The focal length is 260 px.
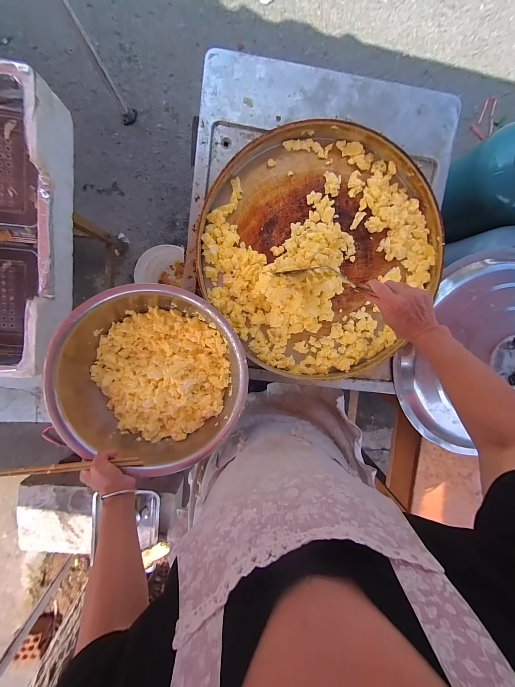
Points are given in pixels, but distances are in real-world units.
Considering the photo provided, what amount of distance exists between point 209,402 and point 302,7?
170.9cm

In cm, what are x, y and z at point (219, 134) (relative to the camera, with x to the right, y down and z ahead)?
(-8.8, -48.3, 59.3)

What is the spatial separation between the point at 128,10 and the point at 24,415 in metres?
1.90

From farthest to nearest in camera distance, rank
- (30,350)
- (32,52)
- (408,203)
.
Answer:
(32,52)
(408,203)
(30,350)

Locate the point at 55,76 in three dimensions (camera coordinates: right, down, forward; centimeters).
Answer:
(-84.5, -111.7, 107.2)

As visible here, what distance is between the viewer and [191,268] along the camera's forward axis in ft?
2.07

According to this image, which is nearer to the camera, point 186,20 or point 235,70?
point 235,70

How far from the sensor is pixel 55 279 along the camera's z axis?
0.56m

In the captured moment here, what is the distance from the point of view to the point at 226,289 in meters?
0.59

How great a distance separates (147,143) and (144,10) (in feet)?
1.64

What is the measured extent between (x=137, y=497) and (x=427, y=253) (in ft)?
4.27

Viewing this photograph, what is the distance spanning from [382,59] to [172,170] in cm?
109.9

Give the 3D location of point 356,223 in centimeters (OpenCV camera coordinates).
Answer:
(23.0, -27.9, 59.7)

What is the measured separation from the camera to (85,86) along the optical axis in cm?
109.9

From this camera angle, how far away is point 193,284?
25.01 inches

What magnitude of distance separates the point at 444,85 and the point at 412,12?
324 mm

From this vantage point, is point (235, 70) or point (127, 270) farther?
point (127, 270)

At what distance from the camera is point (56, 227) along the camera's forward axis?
0.55 meters

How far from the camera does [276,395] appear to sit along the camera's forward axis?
0.79 m

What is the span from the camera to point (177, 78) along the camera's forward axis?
114.8 centimetres

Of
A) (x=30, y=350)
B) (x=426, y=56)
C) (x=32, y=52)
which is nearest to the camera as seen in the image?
(x=30, y=350)

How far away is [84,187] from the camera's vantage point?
1.17m

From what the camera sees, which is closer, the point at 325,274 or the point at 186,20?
the point at 325,274
